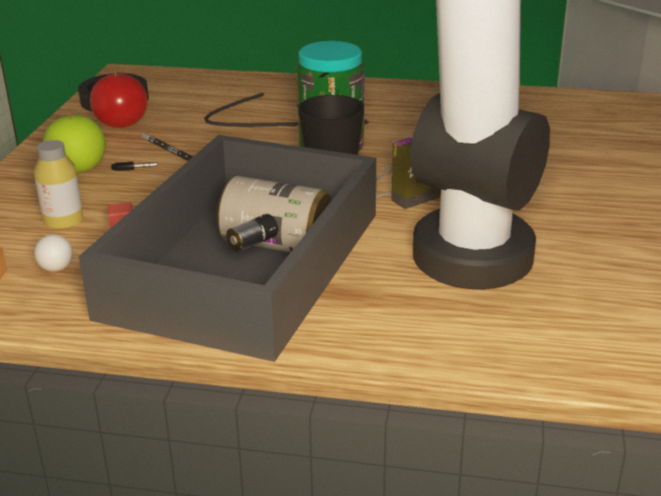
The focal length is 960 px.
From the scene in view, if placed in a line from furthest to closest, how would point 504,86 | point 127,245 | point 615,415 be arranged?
1. point 127,245
2. point 504,86
3. point 615,415

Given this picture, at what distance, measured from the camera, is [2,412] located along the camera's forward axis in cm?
62.1

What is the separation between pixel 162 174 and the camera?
123.5 cm

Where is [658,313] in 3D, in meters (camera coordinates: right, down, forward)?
(0.324, 0.065, 0.952)

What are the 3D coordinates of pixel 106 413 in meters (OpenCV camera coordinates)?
(-0.140, 0.104, 0.604)

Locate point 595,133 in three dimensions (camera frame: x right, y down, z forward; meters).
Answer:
(0.366, -0.158, 1.329)

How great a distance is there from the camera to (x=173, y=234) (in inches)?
42.00

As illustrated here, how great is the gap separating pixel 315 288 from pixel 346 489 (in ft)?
1.259

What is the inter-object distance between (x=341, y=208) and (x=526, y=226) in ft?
0.664

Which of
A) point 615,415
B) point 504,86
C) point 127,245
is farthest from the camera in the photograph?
point 127,245

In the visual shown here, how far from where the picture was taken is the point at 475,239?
99.0 cm

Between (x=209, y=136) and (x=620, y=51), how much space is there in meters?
1.343

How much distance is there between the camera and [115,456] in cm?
62.3

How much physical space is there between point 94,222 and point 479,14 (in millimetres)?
525

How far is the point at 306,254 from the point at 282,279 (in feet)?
0.191

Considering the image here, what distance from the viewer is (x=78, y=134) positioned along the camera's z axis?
119.8cm

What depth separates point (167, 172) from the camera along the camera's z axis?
1.241 meters

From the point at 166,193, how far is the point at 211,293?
0.647 ft

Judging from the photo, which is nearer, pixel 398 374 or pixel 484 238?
pixel 398 374

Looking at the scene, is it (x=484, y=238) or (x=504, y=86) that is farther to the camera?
(x=484, y=238)

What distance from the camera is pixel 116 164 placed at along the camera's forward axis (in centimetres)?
123.9

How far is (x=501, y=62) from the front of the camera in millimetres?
881
